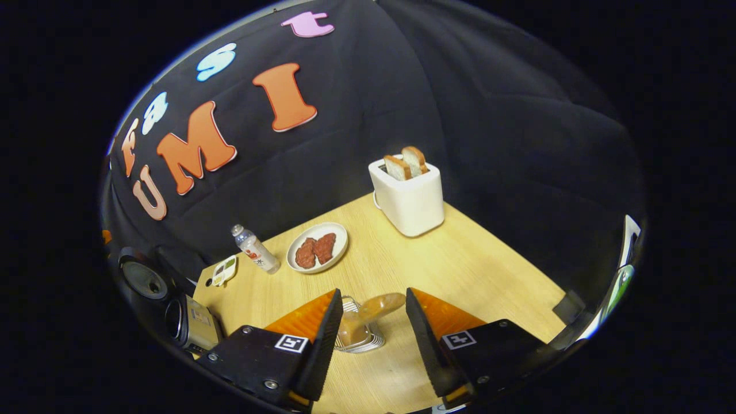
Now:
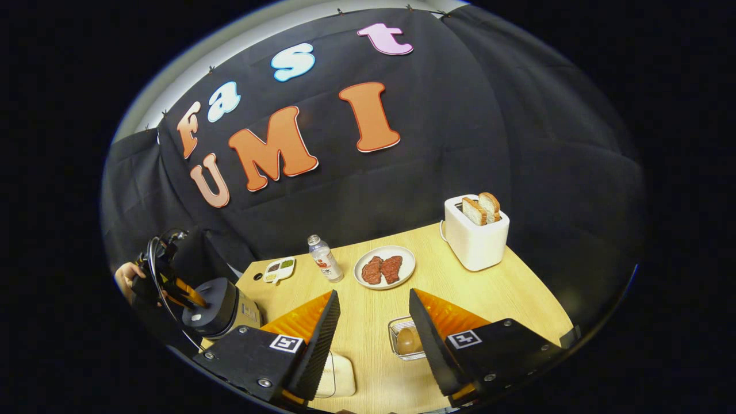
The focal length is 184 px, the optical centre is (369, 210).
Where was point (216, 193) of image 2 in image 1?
[155, 205]
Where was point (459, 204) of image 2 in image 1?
[383, 166]
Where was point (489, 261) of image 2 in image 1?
[429, 223]
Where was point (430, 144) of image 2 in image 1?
[348, 112]
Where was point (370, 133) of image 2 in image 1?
[284, 112]
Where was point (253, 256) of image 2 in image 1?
[204, 262]
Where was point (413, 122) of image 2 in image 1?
[327, 93]
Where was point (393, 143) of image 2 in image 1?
[310, 117]
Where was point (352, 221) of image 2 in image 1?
[281, 206]
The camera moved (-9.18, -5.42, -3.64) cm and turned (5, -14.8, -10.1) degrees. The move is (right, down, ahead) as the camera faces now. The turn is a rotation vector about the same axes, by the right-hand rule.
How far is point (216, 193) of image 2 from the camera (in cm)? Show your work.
Match in image 1: (155, 205)
Lens distortion: too large to triangulate
Depth by eye ≈ 67.9 cm
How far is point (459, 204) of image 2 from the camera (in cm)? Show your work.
Match in image 1: (383, 166)
Lens distortion: too large to triangulate
Depth by eye ≈ 51.8 cm
